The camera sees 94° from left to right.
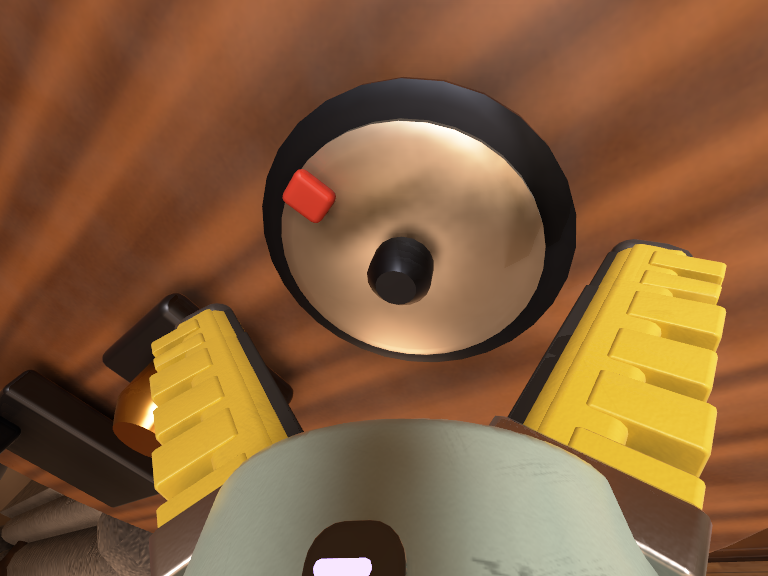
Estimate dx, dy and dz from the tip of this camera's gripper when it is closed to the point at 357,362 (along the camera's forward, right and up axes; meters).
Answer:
(0.134, -0.027, -0.044)

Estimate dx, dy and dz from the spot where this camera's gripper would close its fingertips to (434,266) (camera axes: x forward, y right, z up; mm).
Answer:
(34, 12, 17)

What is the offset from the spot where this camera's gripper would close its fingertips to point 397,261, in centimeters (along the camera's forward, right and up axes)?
(1.8, -0.4, 1.8)

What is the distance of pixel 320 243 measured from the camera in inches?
6.17

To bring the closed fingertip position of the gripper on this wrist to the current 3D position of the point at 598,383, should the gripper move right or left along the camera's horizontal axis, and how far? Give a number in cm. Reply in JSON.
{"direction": "right", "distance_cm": 2.8}

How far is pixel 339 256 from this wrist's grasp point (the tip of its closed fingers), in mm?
54

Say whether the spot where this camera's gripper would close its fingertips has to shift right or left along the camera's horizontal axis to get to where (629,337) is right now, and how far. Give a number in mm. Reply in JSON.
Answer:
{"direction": "right", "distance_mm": 38}

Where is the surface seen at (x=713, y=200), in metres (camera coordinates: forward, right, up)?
(0.147, 0.134, 0.036)

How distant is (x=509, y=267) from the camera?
0.144 m

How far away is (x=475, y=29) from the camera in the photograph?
13.1cm

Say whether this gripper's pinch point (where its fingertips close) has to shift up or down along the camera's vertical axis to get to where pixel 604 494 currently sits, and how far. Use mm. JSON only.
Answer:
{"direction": "down", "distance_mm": 17}

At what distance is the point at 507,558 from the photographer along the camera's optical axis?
0.109 ft

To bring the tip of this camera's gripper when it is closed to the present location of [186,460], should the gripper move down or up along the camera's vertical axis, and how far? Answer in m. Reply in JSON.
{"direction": "down", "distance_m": 0.024}

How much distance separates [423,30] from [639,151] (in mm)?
96

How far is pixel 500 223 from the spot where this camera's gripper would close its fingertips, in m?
0.050

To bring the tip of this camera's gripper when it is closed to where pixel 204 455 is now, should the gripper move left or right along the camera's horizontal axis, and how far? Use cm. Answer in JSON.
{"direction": "left", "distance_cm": 4.3}

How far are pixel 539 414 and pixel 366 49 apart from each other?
0.145 m

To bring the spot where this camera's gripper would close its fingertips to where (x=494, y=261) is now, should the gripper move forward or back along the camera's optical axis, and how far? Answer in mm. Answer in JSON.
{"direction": "forward", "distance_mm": 26}

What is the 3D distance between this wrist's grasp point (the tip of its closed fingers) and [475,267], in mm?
44

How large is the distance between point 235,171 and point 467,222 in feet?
0.405
